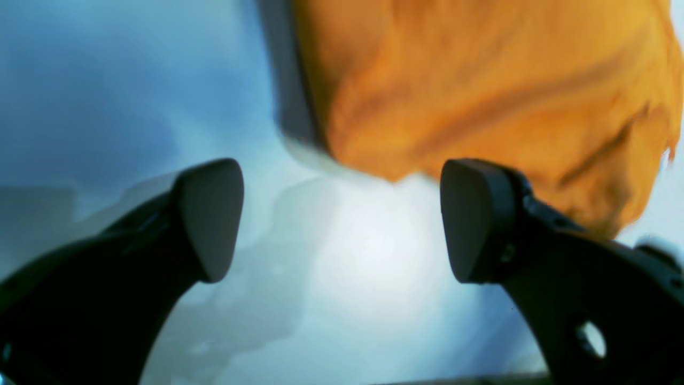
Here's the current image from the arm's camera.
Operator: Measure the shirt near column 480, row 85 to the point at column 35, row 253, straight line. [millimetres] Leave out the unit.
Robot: 256
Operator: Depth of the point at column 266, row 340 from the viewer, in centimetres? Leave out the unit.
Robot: 17.6
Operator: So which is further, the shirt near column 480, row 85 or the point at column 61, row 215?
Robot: shirt near column 480, row 85
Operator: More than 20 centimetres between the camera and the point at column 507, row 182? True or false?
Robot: false
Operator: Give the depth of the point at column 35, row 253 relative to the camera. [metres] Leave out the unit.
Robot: 0.123
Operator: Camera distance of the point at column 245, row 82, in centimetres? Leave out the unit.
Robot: 14.4
